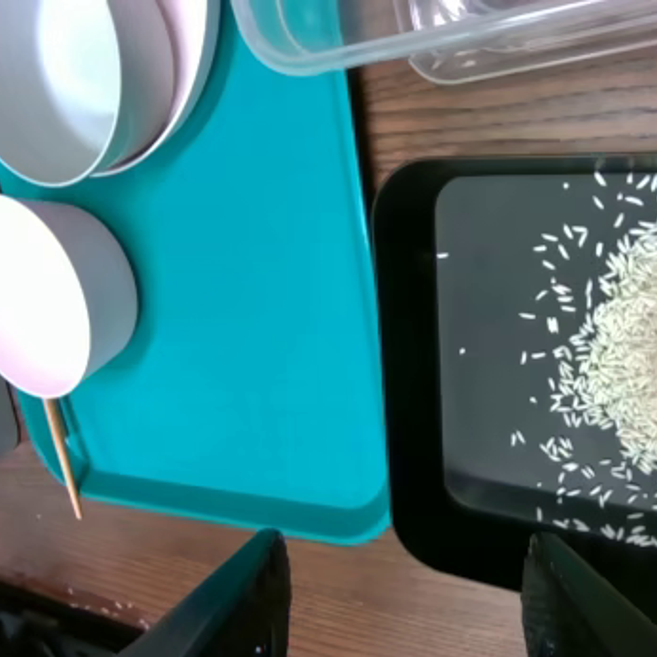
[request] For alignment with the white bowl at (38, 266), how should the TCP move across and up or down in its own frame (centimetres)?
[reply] 21.3 cm left, then 3.8 cm down
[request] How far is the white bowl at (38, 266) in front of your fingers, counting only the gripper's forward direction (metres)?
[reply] 0.268 m
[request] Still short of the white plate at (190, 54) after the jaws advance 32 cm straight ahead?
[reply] no
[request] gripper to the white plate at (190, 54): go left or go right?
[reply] left
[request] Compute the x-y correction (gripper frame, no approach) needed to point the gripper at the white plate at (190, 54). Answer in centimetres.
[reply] 10.2 cm left, then 7.4 cm up
